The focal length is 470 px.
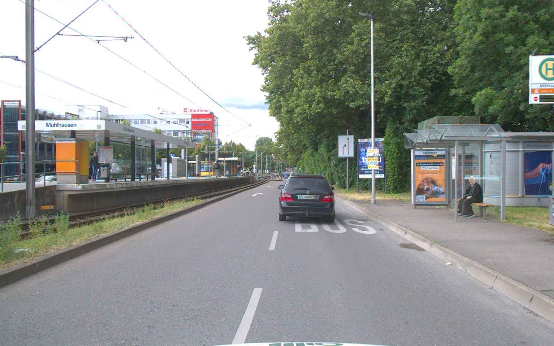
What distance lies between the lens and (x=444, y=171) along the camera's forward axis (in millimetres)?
17745

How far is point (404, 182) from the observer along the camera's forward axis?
3311 centimetres

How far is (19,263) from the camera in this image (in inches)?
274

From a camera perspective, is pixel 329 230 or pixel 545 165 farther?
pixel 545 165

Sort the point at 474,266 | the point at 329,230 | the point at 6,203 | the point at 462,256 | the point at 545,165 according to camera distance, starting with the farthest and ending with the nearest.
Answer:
1. the point at 545,165
2. the point at 6,203
3. the point at 329,230
4. the point at 462,256
5. the point at 474,266

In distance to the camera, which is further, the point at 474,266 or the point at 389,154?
the point at 389,154

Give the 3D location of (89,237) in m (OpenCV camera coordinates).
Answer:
(-3.92, 1.30, 9.52)

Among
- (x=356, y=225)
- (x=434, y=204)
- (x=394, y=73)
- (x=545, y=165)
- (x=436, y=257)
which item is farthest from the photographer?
(x=394, y=73)

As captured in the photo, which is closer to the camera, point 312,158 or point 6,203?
point 6,203

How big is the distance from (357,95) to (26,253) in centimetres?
2667

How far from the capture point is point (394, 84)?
31.2 meters

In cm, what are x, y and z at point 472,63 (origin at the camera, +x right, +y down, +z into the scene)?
(1057, -563, 2575)

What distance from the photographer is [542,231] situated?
1068 cm

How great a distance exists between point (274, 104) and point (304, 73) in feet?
14.0

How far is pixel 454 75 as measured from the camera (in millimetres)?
27550

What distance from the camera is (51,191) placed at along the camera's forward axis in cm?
1771

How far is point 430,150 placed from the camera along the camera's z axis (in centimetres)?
1775

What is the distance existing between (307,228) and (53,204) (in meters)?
10.5

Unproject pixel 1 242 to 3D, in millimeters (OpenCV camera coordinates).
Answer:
(-4388, 1078, 7294)

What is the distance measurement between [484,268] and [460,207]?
6.57m

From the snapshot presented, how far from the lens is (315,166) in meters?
65.8

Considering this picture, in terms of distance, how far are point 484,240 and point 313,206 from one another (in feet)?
17.1

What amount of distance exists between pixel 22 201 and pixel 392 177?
23.5 meters
